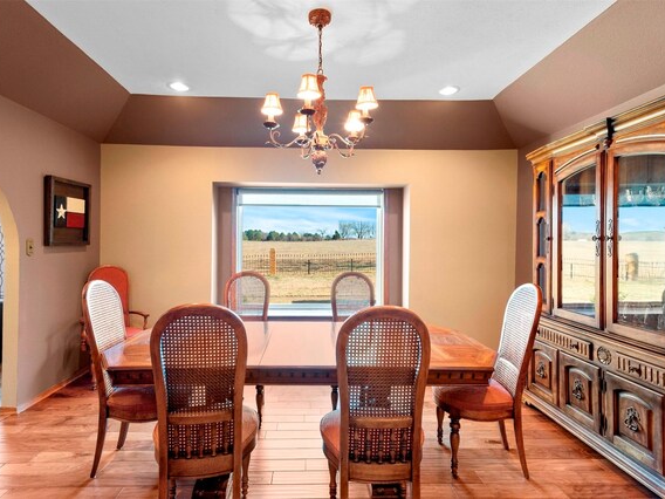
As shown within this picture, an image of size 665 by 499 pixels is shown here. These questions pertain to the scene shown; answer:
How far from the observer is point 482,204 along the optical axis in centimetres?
397

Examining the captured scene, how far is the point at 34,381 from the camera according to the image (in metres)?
2.91

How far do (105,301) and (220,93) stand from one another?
205cm

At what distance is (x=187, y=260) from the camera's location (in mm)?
3841

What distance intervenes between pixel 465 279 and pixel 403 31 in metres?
2.52

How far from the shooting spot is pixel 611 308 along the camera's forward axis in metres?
2.29

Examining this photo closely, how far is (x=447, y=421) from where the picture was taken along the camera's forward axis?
288 centimetres

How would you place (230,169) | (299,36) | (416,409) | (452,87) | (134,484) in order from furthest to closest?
(230,169) → (452,87) → (299,36) → (134,484) → (416,409)

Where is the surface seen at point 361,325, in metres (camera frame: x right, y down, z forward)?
(0.11, 0.30, 1.47)

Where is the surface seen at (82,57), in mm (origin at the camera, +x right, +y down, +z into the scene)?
(-1830, -1399, 2666)

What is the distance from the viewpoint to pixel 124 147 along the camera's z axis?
3.77m

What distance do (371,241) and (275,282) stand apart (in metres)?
1.24

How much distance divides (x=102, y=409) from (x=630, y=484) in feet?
9.71

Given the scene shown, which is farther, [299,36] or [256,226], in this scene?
[256,226]

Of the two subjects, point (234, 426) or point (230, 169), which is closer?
point (234, 426)

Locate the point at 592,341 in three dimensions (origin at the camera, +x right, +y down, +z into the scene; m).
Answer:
(1.61, 0.57, 2.36)

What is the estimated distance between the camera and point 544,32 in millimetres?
2421

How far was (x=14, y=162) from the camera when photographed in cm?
270

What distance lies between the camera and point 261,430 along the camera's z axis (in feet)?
8.67

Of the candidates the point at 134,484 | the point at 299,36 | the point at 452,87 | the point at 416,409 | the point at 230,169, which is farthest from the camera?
the point at 230,169

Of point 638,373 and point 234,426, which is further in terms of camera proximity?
point 638,373

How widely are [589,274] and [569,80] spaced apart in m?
1.41

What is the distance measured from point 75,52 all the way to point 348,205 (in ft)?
9.26
